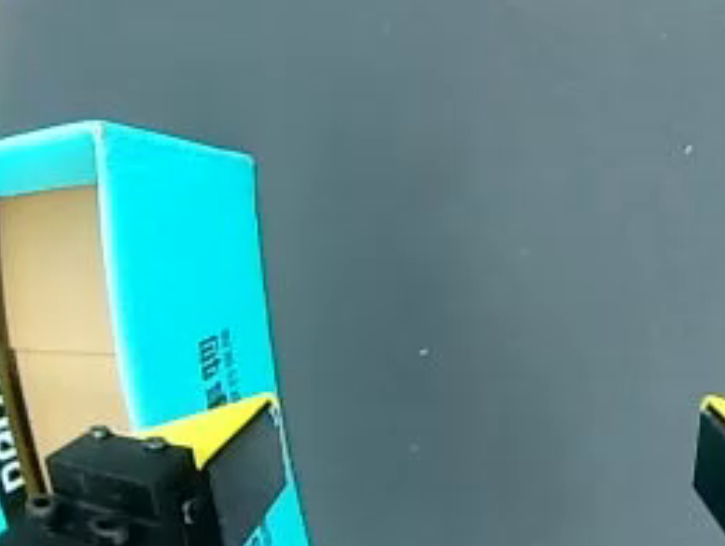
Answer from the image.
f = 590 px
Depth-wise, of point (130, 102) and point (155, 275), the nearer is point (155, 275).
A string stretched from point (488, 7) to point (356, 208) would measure 131 mm.
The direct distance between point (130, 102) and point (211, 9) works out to 75 mm.
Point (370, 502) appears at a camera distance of 341 mm.
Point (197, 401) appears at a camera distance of 239 mm.
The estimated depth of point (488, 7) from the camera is 290 mm.
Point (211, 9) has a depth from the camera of 320 mm.
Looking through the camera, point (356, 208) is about 318 mm away.
